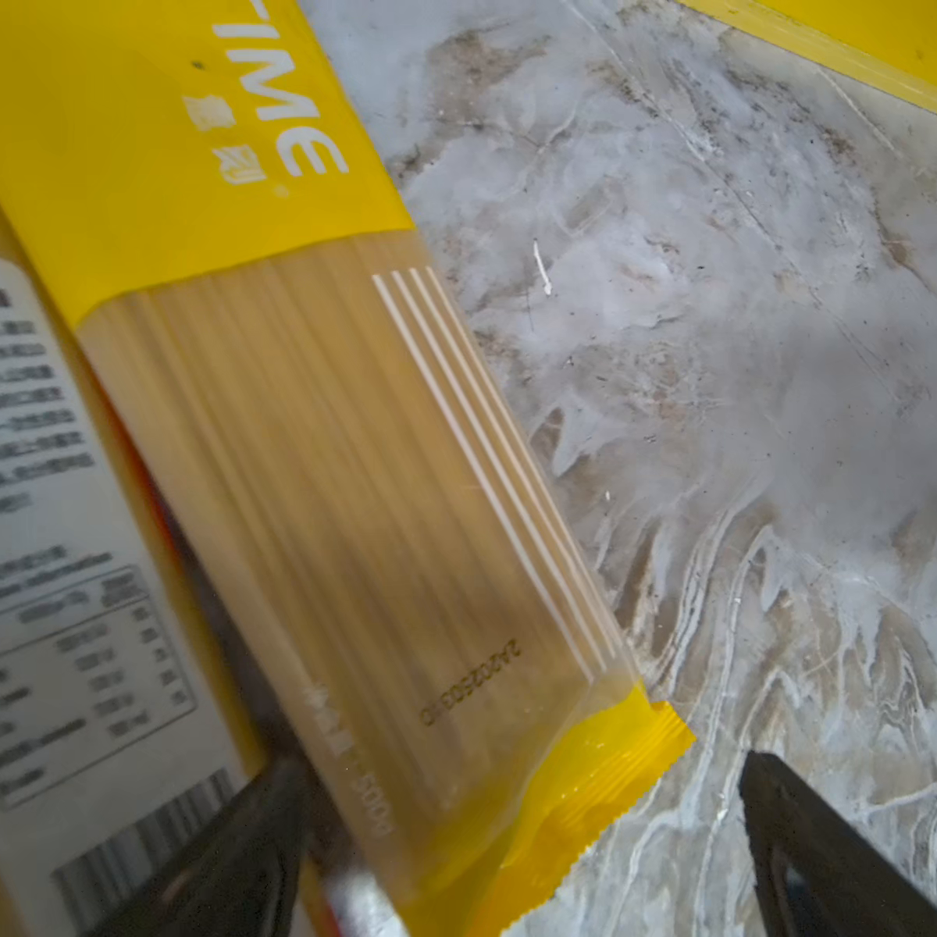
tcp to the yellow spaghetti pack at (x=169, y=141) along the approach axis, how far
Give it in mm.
Close to 73 mm.
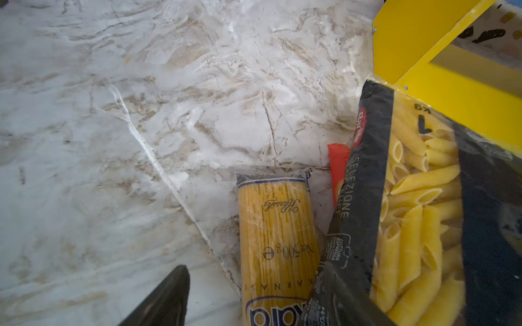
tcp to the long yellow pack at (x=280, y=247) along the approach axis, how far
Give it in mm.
Close to 50 mm.
